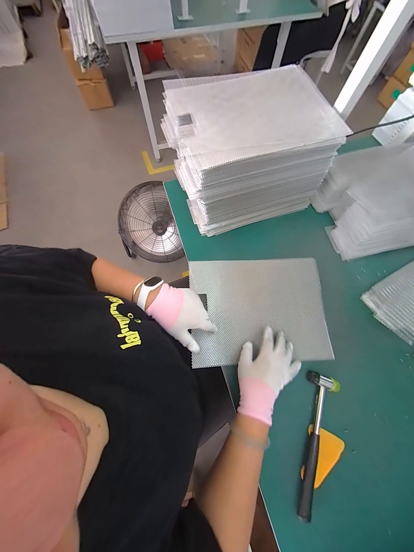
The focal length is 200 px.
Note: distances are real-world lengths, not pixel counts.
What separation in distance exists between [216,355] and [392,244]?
543 mm

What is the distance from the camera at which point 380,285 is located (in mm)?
497

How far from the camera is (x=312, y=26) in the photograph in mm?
1267

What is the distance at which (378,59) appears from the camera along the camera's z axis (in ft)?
1.197

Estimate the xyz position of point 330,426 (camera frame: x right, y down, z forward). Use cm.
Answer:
(26.0, 31.7, 41.1)

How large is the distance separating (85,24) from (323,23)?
4.859 ft

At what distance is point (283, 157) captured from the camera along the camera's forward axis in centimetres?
40.9

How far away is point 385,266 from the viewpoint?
53.4 centimetres

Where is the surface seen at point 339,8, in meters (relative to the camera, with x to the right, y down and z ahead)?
(0.808, -1.637, 1.193)

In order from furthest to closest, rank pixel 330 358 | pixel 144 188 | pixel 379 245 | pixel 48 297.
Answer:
pixel 144 188 → pixel 379 245 → pixel 330 358 → pixel 48 297

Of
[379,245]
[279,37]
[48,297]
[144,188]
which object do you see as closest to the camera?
[48,297]

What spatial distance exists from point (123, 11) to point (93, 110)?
124.7 centimetres

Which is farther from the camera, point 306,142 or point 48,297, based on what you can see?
point 306,142

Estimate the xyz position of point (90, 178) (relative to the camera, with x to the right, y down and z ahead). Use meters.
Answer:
(-1.042, -0.870, 1.739)

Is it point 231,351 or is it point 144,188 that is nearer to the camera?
point 231,351

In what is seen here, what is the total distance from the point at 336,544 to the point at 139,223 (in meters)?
1.226

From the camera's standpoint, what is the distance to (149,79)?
6.091ft

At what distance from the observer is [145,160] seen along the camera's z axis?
1.682m

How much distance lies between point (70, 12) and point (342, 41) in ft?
5.997

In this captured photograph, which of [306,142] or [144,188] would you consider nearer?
[306,142]

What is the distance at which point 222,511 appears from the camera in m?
0.294

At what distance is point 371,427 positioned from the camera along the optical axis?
410 mm

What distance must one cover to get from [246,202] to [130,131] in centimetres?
179.4
